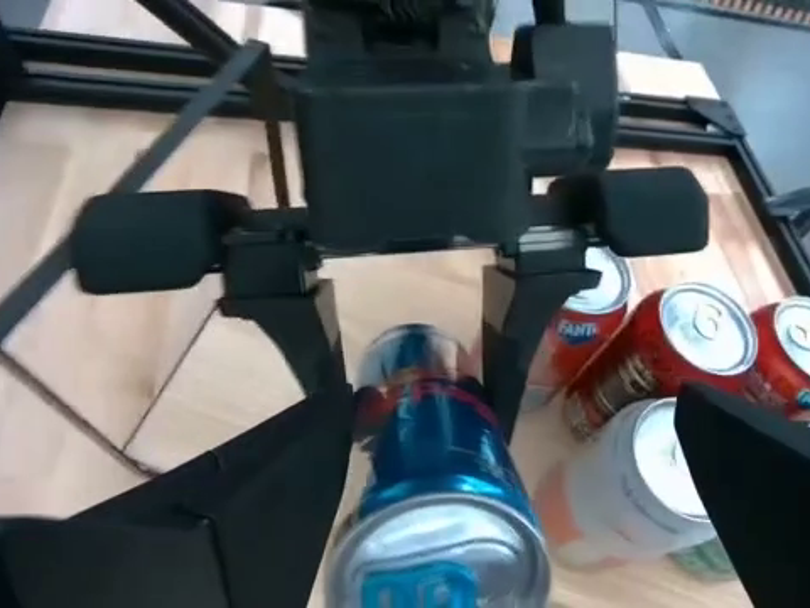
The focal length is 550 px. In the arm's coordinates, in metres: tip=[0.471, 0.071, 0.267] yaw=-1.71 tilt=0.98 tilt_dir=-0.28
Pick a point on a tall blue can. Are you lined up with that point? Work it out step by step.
Tall blue can: at (442, 542)
Where the gripper would land if it went straight down: (397, 589)
Offset right in the image ≈ -0.012 m (measured in the arm's xy plane; from this camera angle, the point appears right of the landing spot)
Offset up in the image ≈ -0.023 m (measured in the arm's xy plane; from this camera angle, the point appears above the landing spot)
Image right, in the arm's axes = (cos(yaw), sin(yaw)) = (cos(-1.71), sin(-1.71)) = (-0.139, -0.990)
Image up, in the arm's axes = (-sin(yaw), cos(yaw)) = (0.990, -0.139)
Move = offset right × image right + offset up × image up = -0.012 × (-0.139, -0.990) + (-0.023) × (0.990, -0.139) = (-0.021, 0.015) m
New position = tip + move = (0.471, 0.071) + (-0.021, 0.015) = (0.450, 0.086) m
Distance to move = √((-0.021)² + 0.015²) = 0.026 m
Lined up (within 0.02 m)? 0.026 ≥ 0.02, so no
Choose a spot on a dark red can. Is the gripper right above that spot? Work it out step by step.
Dark red can: at (685, 340)
Where the gripper would land if it went straight down: (397, 589)
Offset right in the image ≈ 0.120 m
Offset up in the image ≈ 0.094 m
Image right, in the arm's axes = (cos(yaw), sin(yaw)) = (cos(-1.71), sin(-1.71)) = (-0.139, -0.990)
Image up, in the arm's axes = (-sin(yaw), cos(yaw)) = (0.990, -0.139)
Move = offset right × image right + offset up × image up = 0.120 × (-0.139, -0.990) + 0.094 × (0.990, -0.139) = (0.076, -0.132) m
New position = tip + move = (0.471, 0.071) + (0.076, -0.132) = (0.547, -0.061) m
Distance to move = √(0.076² + (-0.132)²) = 0.152 m
Lined up (within 0.02 m)? 0.152 ≥ 0.02, so no
